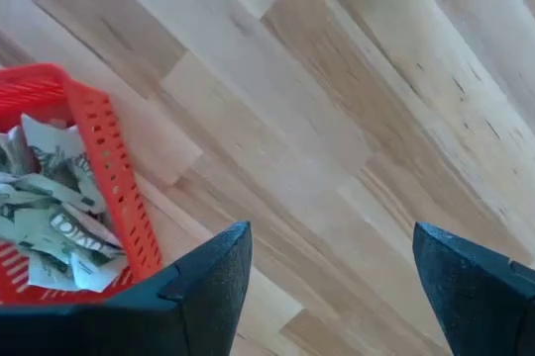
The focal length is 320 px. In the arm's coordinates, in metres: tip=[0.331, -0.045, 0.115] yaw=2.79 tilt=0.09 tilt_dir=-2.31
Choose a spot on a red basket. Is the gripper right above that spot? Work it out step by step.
Red basket: pixel (36, 90)
Going straight down, the gripper lands at: (314, 157)
Gap right in the picture ≈ -0.154 m
Gap up in the picture ≈ 0.047 m
Picture right, in the arm's axes = (cos(yaw), sin(yaw)) = (cos(2.79), sin(2.79)) = (-0.939, 0.344)
Picture up, in the arm's axes = (-sin(yaw), cos(yaw)) = (-0.344, -0.939)
Move = gap right × picture right + gap up × picture up = -0.154 × (-0.939, 0.344) + 0.047 × (-0.344, -0.939) = (0.128, -0.097) m
Target = tip + move = (0.331, -0.045) + (0.128, -0.097) = (0.459, -0.142) m
Length of the move = √(0.128² + (-0.097)²) = 0.161 m
Lined up (within 0.02 m)? 0.161 ≥ 0.02, so no
